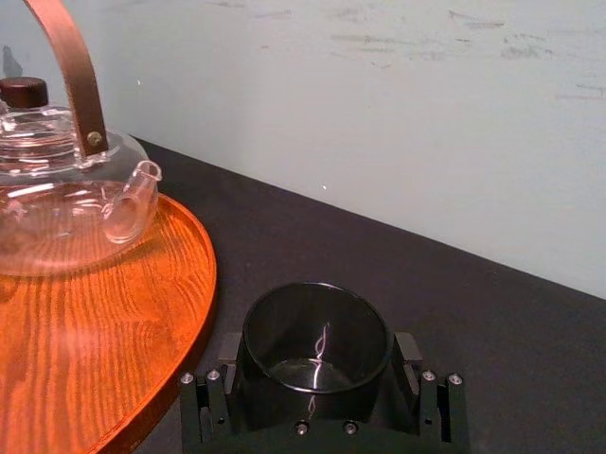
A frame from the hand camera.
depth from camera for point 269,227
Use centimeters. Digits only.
35.2
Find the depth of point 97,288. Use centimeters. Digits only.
26.0
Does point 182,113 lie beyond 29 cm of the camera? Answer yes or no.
Yes.
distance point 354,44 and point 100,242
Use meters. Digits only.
0.263
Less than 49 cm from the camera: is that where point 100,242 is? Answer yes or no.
Yes.
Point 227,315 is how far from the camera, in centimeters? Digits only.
25.1
